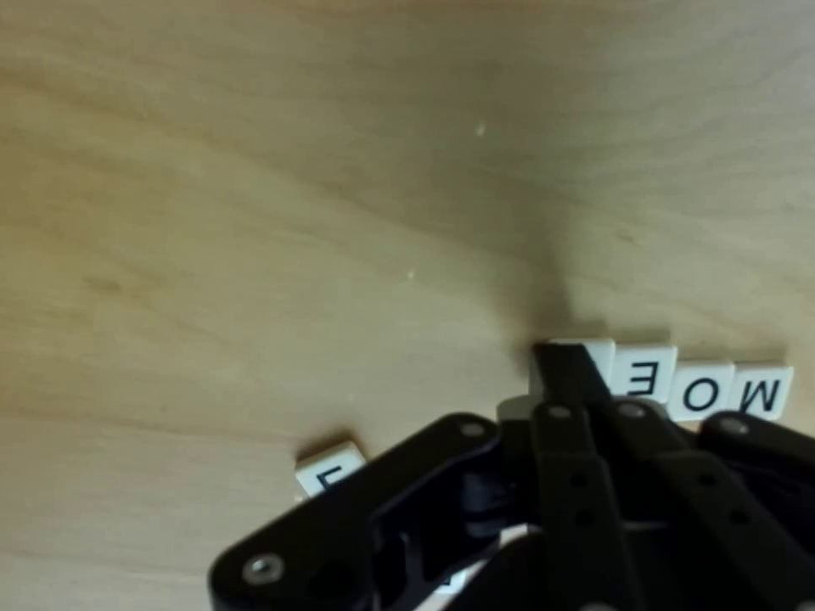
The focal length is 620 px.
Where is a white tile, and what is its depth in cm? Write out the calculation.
Location: (701, 387)
Endpoints: (671, 391), (730, 391)
Span in pixels = 730 - 671 = 59 px
Actual span ~ 1.8 cm
Distance from the camera = focal length * actual span / span in pixels = 620 * 1.8 / 59 = 18.9 cm
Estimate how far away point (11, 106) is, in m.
0.132
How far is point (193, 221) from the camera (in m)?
0.147
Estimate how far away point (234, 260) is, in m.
0.152
